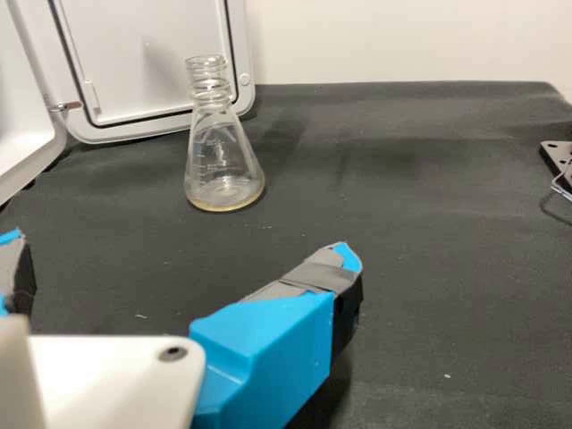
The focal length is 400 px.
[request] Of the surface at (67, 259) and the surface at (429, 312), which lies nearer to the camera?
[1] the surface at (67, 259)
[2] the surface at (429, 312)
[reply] 2
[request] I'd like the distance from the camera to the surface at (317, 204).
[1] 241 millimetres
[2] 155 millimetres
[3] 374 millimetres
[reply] 3
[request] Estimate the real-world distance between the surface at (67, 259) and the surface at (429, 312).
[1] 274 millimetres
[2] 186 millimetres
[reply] 1
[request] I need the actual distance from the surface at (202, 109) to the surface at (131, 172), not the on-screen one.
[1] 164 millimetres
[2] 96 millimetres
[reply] 1
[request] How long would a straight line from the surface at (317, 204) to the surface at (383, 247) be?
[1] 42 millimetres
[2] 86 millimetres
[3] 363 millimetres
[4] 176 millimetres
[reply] 2
